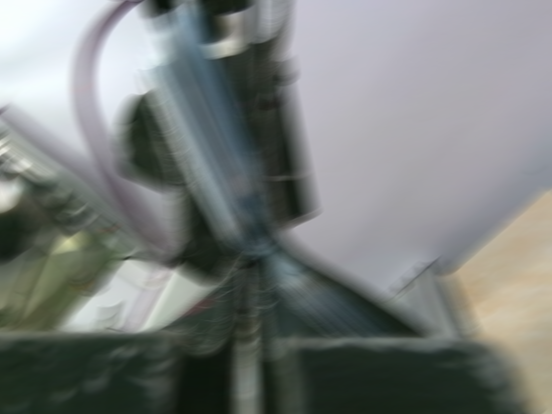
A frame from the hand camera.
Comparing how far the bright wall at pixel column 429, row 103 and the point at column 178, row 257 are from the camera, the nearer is the point at column 178, row 257.
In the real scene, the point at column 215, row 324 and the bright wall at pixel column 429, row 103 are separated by 57.5 cm, point to point.
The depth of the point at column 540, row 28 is 50.8 cm.
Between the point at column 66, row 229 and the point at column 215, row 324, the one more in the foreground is the point at column 215, row 324.
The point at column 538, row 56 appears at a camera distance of 52.1 cm.
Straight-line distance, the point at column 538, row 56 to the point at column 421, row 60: 15.1 cm.
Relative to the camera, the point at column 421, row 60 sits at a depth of 54.5 cm.
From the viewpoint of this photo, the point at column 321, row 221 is 67.8 cm away.
